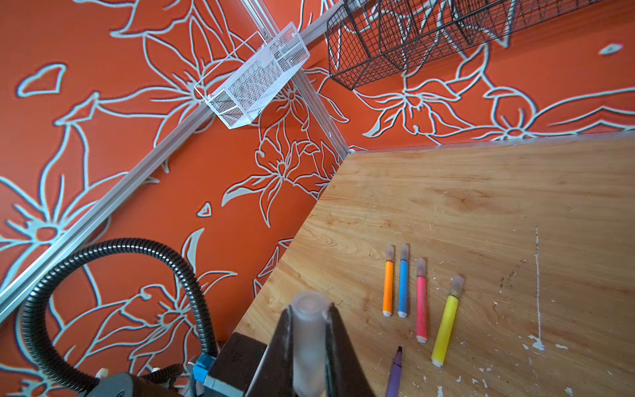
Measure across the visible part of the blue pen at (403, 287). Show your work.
Actual size: about 13.6 cm
Opposite edges: (402, 317), (405, 243)
Apparent size = sqrt((405 - 402)^2 + (317 - 243)^2) = 74 px
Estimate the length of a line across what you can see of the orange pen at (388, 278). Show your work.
Actual size: about 13.7 cm
Opposite edges: (387, 316), (390, 245)
Apparent size = sqrt((390 - 387)^2 + (316 - 245)^2) = 71 px
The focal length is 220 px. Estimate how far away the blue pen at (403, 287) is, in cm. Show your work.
Depth = focal length * actual size / apparent size = 220 * 13.6 / 74 = 40.4 cm
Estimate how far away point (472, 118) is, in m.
0.527
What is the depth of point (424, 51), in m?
0.480
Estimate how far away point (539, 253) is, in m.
0.341
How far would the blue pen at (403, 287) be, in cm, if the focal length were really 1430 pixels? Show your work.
Depth = focal length * actual size / apparent size = 1430 * 13.6 / 74 = 262.8 cm
